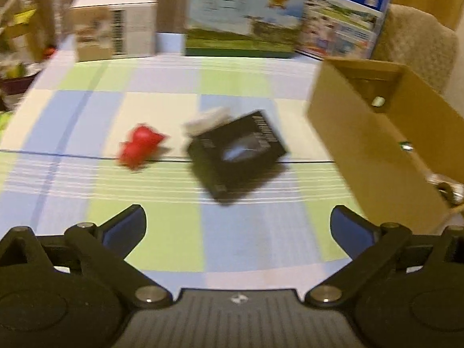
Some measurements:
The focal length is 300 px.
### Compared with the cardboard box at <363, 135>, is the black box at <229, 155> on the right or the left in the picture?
Left.

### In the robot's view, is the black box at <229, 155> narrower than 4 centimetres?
No.

